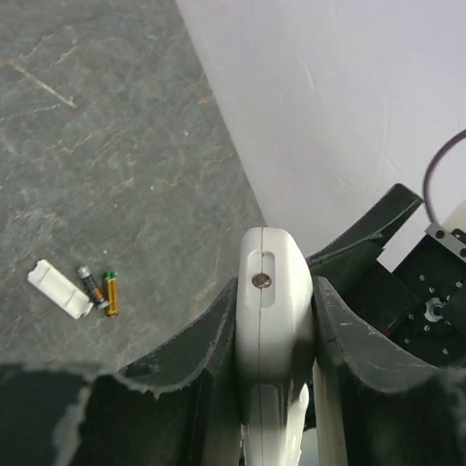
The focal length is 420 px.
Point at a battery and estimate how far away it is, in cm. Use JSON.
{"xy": [84, 272], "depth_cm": 37.9}
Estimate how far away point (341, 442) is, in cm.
7.2
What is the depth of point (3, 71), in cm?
37.0
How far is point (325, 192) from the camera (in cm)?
77.8
